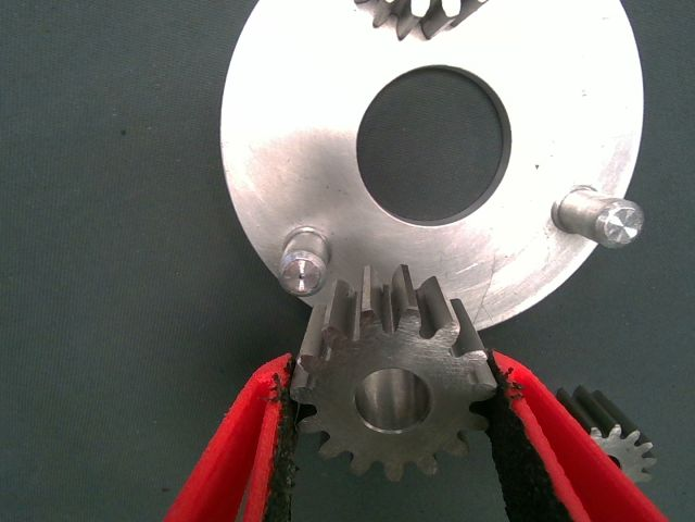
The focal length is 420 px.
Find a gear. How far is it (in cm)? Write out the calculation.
Pixel: (408, 399)
Edges: (301, 348), (487, 398)
Size in pixels = sqrt((487 - 301)^2 + (398 - 348)^2) = 193 px
Physical size ≈ 3.8 cm
Distance from the camera = focal length * physical size / size in pixels = 420 * 3.8 / 193 = 8.3 cm
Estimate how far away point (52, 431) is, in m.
0.173
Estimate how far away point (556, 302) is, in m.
0.162
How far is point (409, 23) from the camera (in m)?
0.112
